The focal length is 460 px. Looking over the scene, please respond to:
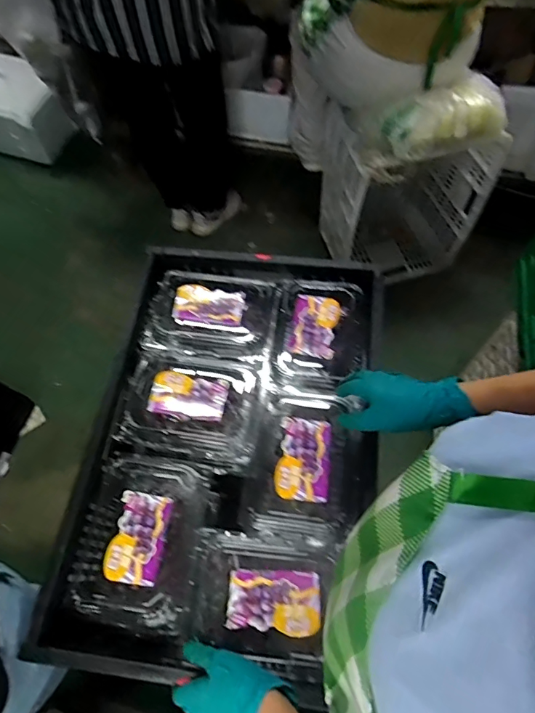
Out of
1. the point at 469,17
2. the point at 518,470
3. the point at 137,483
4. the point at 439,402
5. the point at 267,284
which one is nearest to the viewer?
the point at 518,470

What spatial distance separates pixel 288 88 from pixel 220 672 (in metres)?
1.997

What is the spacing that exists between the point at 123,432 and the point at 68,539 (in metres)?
0.160

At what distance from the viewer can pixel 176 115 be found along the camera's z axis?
1.948 meters

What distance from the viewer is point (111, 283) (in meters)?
1.938

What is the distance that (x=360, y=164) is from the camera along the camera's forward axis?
1.326 m

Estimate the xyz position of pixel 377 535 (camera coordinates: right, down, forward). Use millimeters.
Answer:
(78, 127, 324)

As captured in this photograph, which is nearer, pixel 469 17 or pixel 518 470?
pixel 518 470

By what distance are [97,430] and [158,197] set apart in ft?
5.467

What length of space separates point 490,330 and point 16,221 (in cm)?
225.6

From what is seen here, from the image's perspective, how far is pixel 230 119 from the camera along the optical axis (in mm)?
1933

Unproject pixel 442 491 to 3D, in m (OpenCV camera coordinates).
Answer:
(0.106, 0.082, 0.276)

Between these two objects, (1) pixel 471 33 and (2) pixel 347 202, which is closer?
(1) pixel 471 33

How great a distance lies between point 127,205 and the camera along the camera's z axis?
2.139 metres

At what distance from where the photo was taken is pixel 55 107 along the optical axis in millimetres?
2199

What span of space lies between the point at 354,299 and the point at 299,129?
1.365 m

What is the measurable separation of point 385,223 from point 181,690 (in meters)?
2.106

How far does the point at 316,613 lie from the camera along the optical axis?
541 mm

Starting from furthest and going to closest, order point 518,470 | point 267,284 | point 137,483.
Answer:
point 267,284 > point 137,483 > point 518,470

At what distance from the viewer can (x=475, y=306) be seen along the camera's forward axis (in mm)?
1932

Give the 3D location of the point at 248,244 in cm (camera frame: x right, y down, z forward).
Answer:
(-8.8, -53.0, 215.6)

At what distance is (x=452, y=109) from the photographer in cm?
122.7

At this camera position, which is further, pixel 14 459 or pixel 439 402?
pixel 14 459
